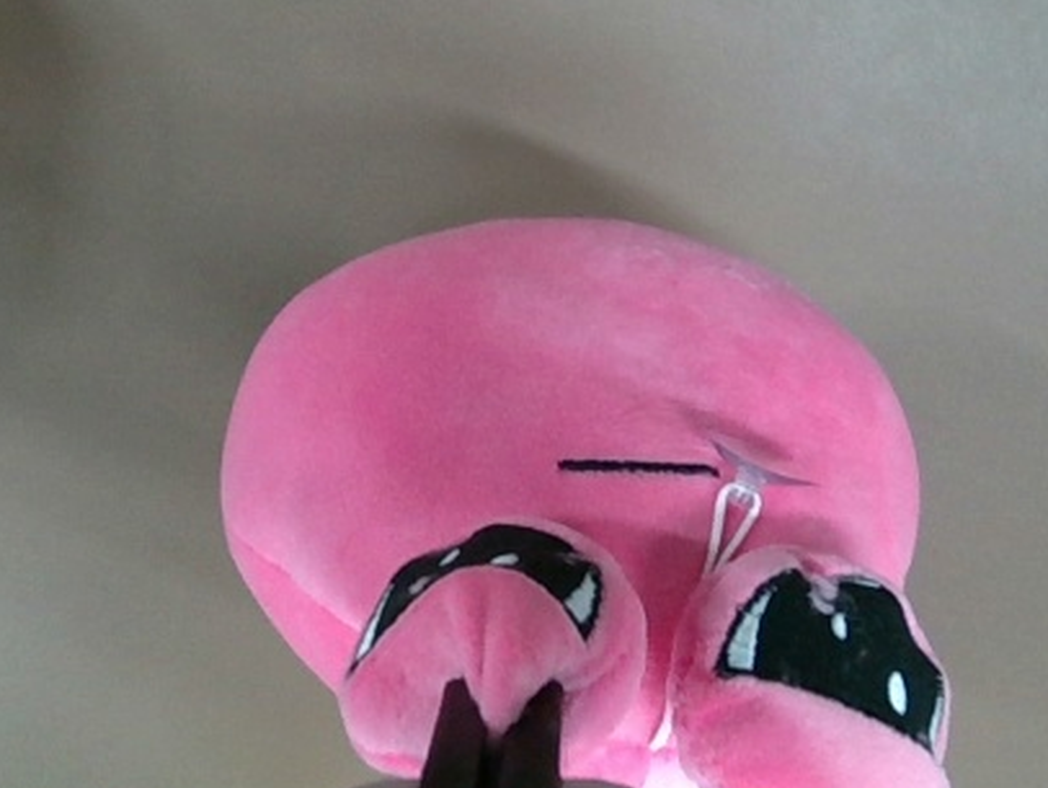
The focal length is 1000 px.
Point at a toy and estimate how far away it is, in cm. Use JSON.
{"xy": [582, 456], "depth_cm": 20.6}
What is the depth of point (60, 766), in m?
0.597
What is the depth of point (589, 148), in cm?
43.9
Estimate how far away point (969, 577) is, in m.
0.485
